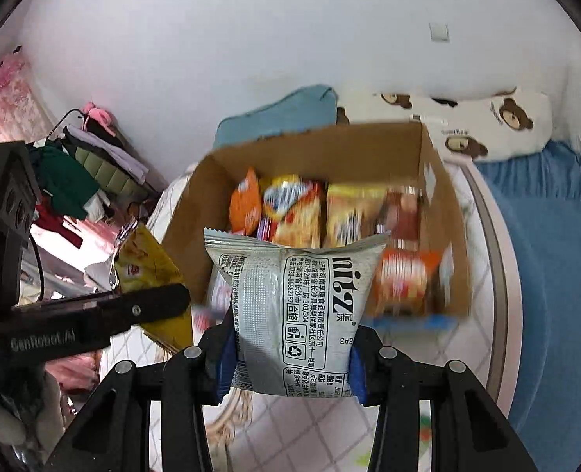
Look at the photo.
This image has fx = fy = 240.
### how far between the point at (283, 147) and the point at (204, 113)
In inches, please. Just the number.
46.1

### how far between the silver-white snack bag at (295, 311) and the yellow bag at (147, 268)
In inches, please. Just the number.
3.2

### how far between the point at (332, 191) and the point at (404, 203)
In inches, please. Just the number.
3.9

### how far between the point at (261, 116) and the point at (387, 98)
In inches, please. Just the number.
23.7

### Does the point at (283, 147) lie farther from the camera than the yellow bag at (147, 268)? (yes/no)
yes

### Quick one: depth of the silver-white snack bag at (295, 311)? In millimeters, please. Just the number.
93

